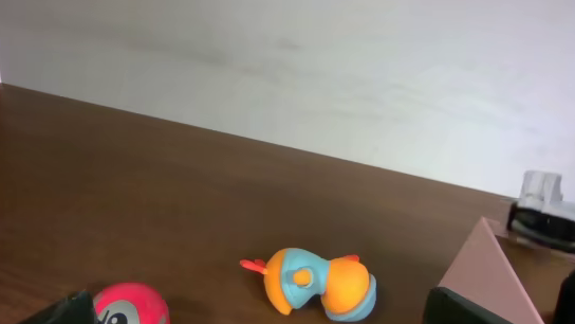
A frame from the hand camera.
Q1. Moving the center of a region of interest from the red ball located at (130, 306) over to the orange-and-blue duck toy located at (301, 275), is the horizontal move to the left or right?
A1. right

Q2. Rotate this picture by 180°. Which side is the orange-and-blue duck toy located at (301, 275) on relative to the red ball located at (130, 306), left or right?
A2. left

